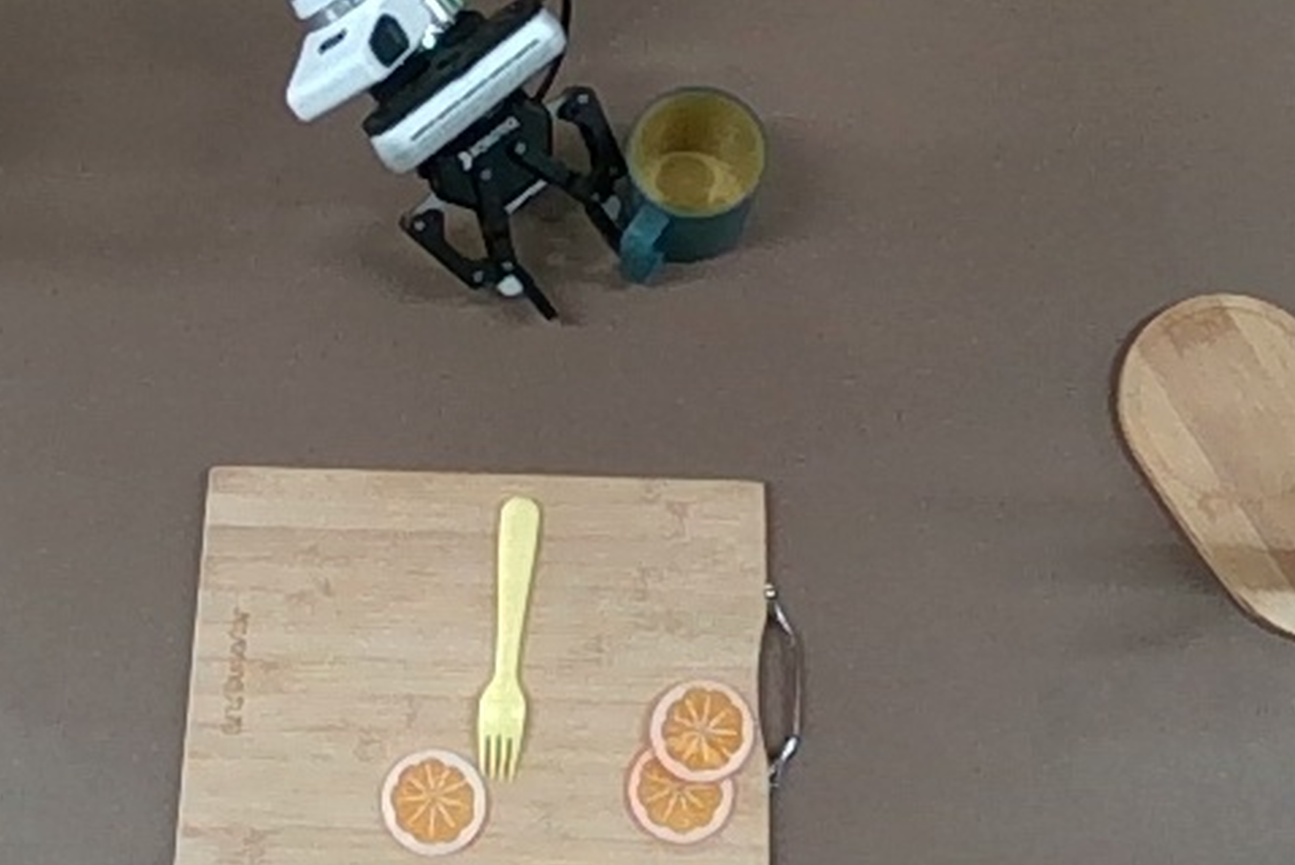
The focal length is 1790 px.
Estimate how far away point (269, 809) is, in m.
0.997
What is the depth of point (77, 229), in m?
1.136
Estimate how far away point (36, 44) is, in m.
1.186
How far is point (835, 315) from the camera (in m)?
1.108
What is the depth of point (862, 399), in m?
1.087
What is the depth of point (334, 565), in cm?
104.3
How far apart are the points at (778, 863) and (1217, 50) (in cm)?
58.9
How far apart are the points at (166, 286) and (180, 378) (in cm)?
6.1
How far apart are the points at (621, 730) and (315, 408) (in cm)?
26.5
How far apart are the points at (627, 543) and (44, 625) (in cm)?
34.5
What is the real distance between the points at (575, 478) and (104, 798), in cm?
32.5
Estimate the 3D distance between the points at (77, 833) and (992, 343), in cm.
61.2
